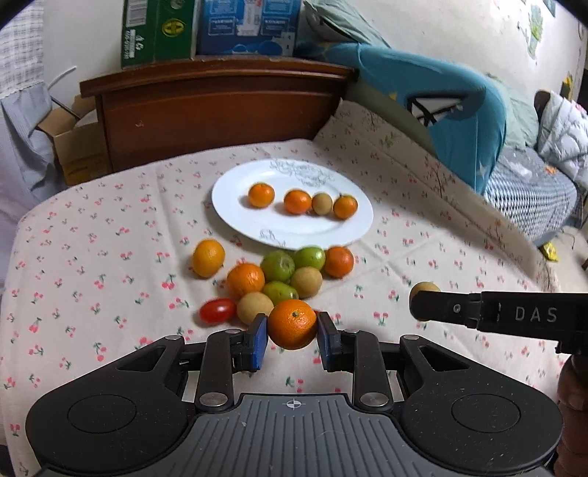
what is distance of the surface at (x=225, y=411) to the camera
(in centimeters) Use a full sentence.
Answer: Relative to the camera, the surface at (x=225, y=411) sits at a depth of 5.7 centimeters.
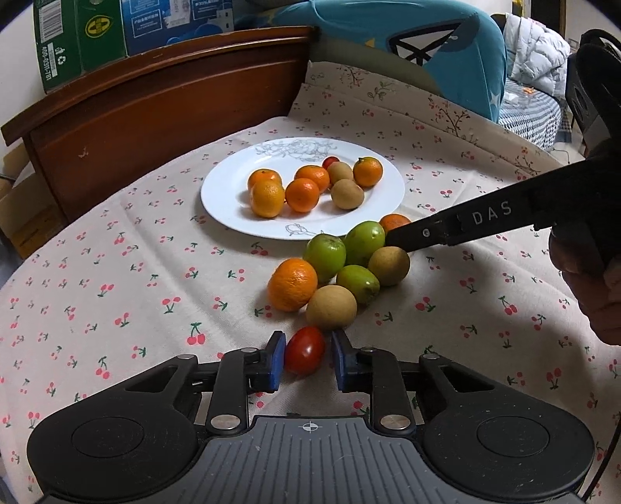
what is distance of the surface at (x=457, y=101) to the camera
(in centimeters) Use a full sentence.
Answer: Relative to the camera, the surface at (x=457, y=101) sits at a depth of 28.5 centimeters.
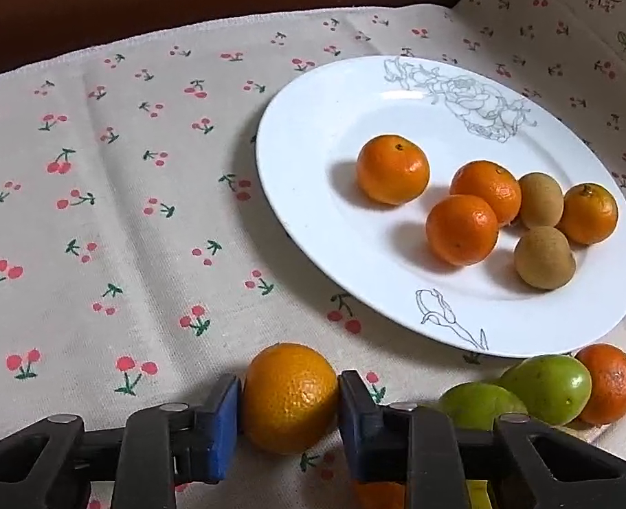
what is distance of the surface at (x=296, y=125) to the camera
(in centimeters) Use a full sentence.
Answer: Relative to the camera, the surface at (x=296, y=125) sits at a depth of 24.4 centimeters.
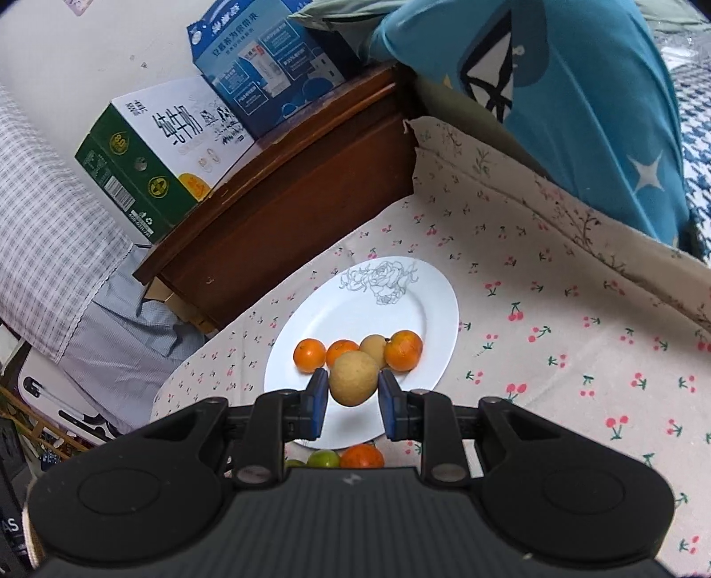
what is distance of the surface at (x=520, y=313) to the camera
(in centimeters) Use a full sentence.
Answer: Relative to the camera, the surface at (x=520, y=313) sits at a depth of 22.9 centimeters.
